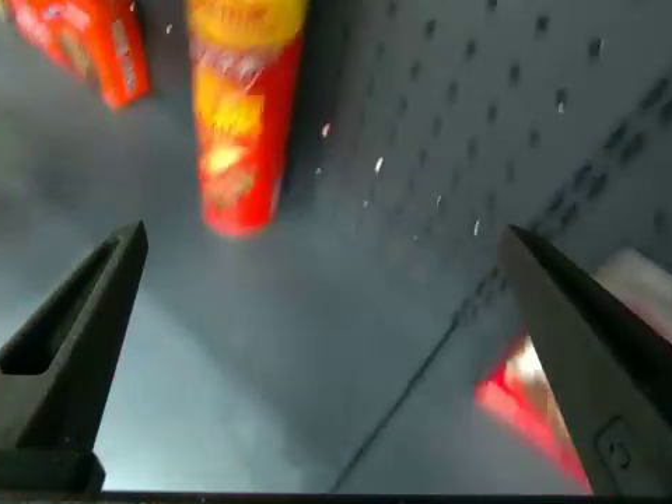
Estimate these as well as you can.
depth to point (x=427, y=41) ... 10.5 in
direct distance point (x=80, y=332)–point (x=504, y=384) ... 12.7 in
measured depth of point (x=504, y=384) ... 13.6 in
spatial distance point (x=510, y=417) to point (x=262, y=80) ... 11.8 in
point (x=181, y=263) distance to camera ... 14.5 in
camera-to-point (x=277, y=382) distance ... 13.1 in
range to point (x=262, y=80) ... 11.4 in
